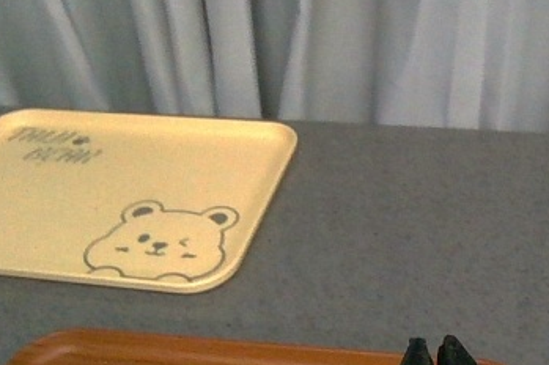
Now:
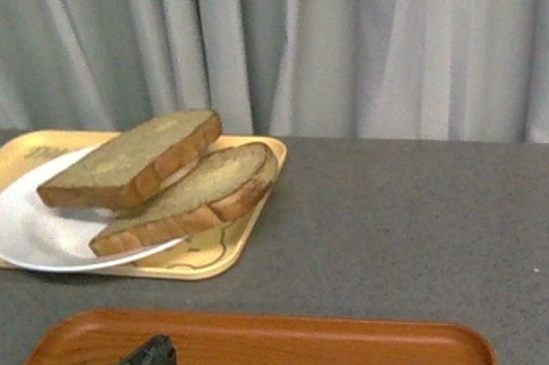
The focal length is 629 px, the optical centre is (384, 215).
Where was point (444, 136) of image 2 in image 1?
[474, 123]
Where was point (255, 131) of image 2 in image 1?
[263, 110]
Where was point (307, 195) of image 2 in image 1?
[320, 192]
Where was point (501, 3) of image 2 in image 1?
out of view
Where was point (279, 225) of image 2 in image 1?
[287, 228]
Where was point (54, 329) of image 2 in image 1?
[23, 352]
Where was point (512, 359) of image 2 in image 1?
out of view
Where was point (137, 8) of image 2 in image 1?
out of view
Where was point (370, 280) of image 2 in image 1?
[390, 299]
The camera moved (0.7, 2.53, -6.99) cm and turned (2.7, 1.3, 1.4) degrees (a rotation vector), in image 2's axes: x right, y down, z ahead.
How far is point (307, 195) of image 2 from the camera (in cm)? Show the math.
In image 1: (320, 192)
Lens distortion: small
Corrected for the turn = (320, 192) rotated by (-2.7, -1.3, -1.4) degrees = (305, 223)
Parallax in y = 223 - 195 = 28 px
Pixels from centre = 223 - 215 = 8 px
Depth = (focal length × move down - pixels from centre × move ahead) / parallax = (629 × 2.53 - 8 × (-6.99)) / 28 = (1591.37 - (-55.92)) / 28 = 1647.29 / 28 = 58.8 cm
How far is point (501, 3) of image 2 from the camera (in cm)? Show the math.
In image 1: out of view, so can't triangulate
Estimated depth ≈ 60.5 cm
